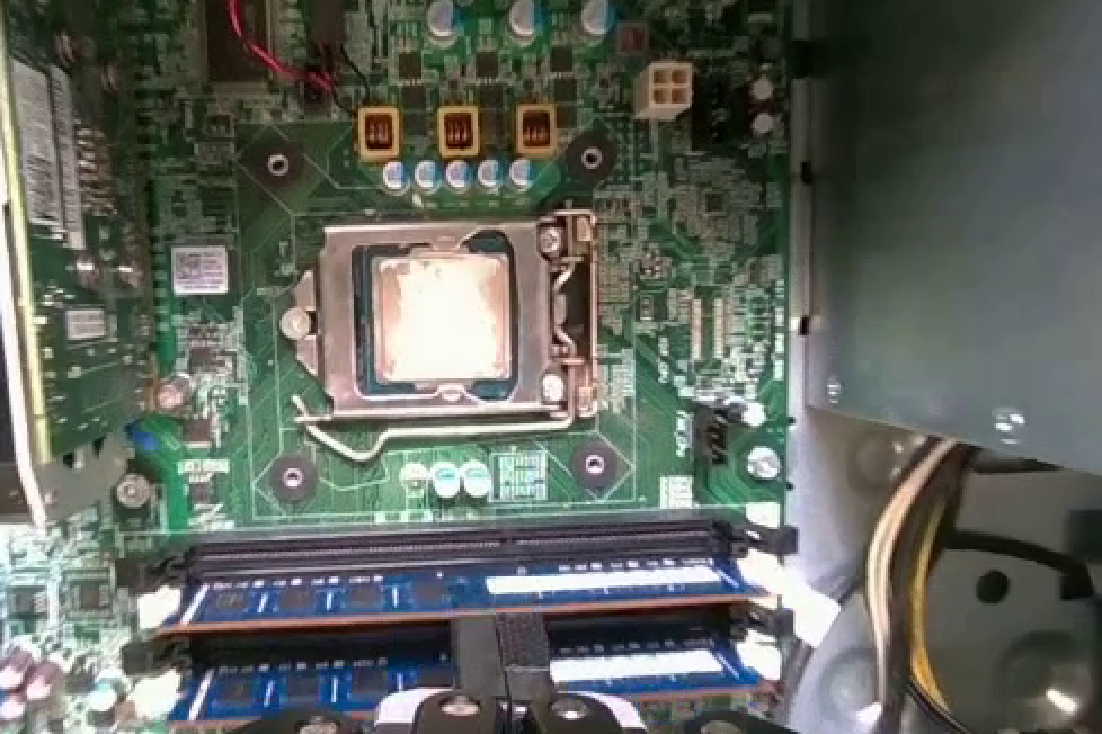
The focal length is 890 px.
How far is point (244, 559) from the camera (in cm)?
21.7
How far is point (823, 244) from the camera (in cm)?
22.2
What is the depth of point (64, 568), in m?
0.22
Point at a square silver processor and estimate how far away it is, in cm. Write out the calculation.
Position in the image: (440, 300)
Endpoints: (372, 316), (510, 316)
Size in pixels = 510 - 372 = 138 px
Real size ≈ 3.3 cm
Depth = focal length × real size / size in pixels = 890 × 3.3 / 138 = 21.3 cm
